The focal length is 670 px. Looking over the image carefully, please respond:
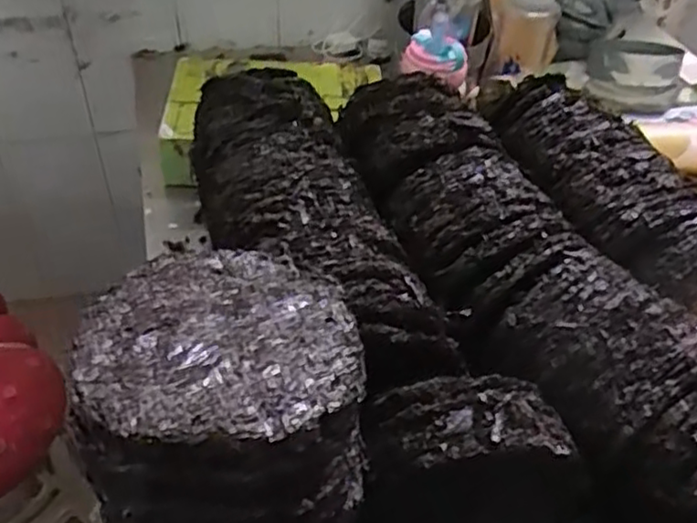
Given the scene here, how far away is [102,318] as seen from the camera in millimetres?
484

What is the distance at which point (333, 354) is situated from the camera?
469 mm

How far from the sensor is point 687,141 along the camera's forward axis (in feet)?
3.643

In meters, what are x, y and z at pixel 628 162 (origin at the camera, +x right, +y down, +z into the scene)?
(0.344, -0.122, 0.815)

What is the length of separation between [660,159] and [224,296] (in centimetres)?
59.0

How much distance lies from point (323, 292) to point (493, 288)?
0.768ft

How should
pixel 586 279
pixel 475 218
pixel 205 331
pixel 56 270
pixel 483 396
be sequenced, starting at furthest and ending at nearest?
pixel 56 270 → pixel 475 218 → pixel 586 279 → pixel 483 396 → pixel 205 331

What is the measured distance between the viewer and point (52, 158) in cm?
149.1

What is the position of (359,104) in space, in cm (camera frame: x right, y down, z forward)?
(1.5, -21.8, 92.8)

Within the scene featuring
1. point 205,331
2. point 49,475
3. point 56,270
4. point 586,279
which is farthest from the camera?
point 56,270

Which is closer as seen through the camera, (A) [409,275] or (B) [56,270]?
(A) [409,275]

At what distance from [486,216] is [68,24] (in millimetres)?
989

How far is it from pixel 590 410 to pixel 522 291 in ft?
0.439

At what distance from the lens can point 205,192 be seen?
32.92 inches

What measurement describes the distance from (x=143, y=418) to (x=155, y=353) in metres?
0.060

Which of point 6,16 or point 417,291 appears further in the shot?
point 6,16

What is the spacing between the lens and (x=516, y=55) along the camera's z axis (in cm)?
118.7

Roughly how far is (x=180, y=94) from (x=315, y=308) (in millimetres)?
746

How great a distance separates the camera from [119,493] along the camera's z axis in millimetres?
440

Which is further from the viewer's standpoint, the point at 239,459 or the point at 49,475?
the point at 49,475

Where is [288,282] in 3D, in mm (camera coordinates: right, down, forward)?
(-48, 17, 538)

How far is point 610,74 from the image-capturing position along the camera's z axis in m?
1.197

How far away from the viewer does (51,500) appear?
1151 mm
